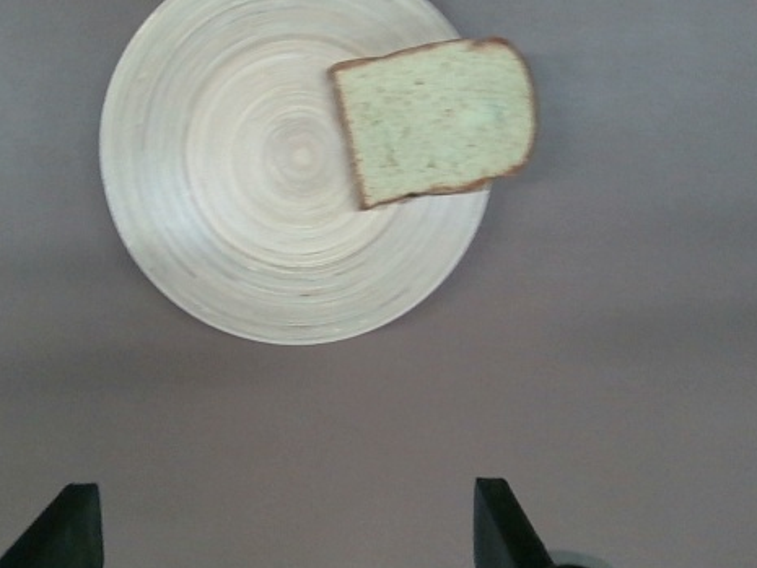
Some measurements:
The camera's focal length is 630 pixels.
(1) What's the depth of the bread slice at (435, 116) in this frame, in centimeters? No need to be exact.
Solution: 47 centimeters
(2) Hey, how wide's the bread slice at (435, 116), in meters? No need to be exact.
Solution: 0.14 meters
